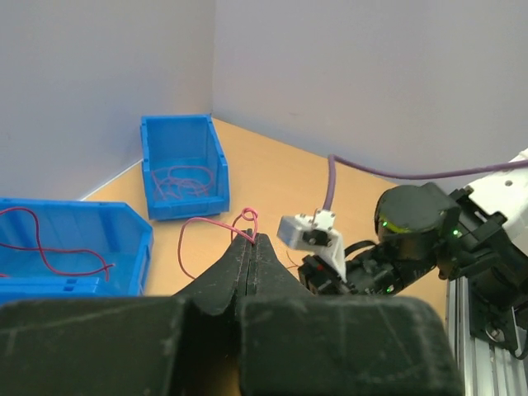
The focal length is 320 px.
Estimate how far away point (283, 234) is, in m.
0.331
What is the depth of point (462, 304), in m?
0.560
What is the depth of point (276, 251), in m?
0.614
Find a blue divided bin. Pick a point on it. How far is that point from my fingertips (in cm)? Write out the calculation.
Where the fingertips would meet: pixel (253, 237), depth ~ 14.9 cm
Blue divided bin: pixel (184, 157), depth ~ 78.0 cm
Forward = object depth - fingertip depth = 78.0 - 14.9 = 63.1 cm
Right of the fingertips ~ -19.2 cm
Down from the fingertips ~ -12.6 cm
Straight-line distance = sqrt(forward**2 + right**2 + down**2) = sqrt(63.1**2 + (-19.2)**2 + (-12.6)**2) = 67.1 cm
